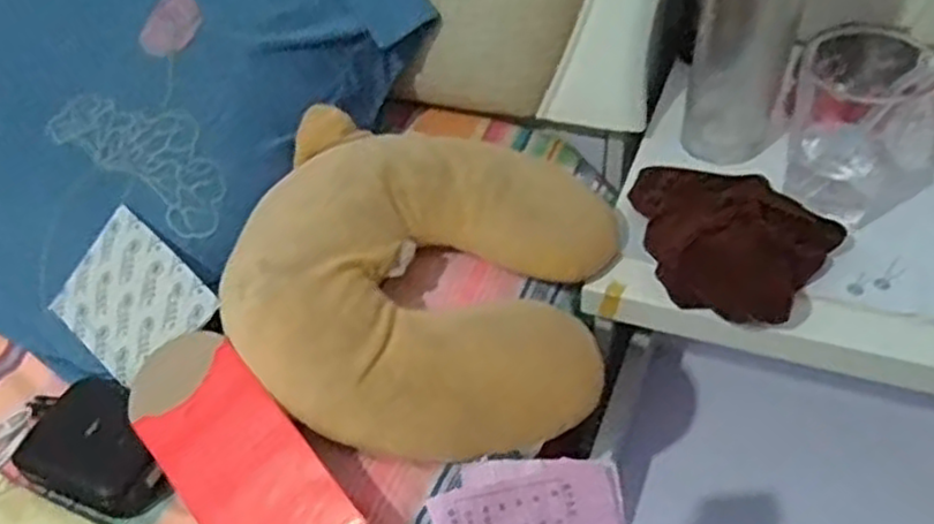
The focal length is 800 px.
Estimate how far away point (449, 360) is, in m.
0.54
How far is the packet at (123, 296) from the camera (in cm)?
58.7
